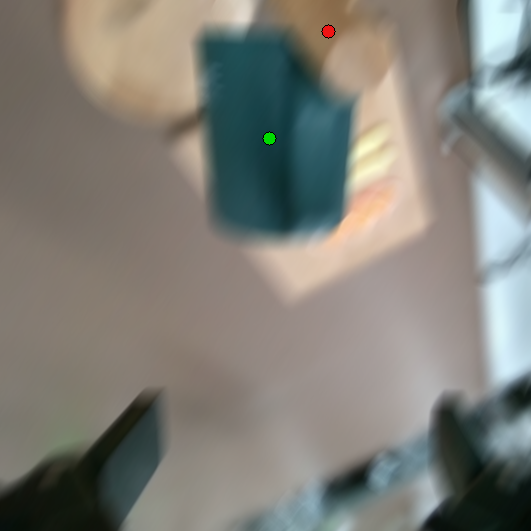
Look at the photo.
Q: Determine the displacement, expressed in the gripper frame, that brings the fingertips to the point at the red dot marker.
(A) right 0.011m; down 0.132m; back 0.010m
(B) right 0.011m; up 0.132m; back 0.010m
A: B
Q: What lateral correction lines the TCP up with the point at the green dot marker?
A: left 0.013m
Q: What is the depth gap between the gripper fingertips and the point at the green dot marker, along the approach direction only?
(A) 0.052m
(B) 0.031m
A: B
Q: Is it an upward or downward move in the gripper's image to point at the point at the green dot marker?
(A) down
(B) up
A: B
